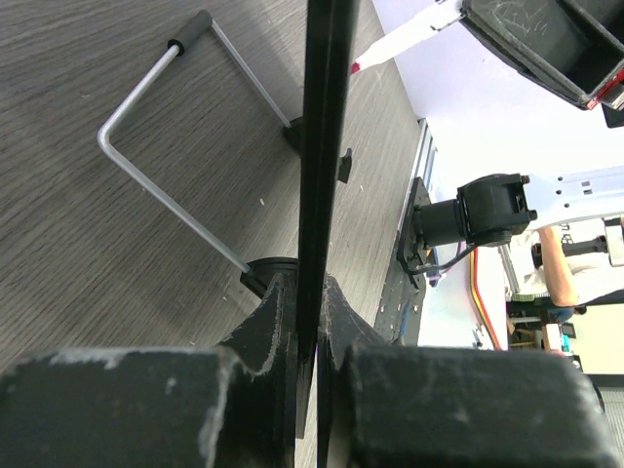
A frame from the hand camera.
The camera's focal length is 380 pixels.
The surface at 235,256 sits 0.243 meters from the camera.
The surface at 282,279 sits 0.133 meters from the camera.
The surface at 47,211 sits 0.159 meters from the camera.
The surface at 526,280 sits 1.544 meters from the camera.
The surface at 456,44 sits 0.649 meters from the camera.
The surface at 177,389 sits 0.031 meters from the camera.
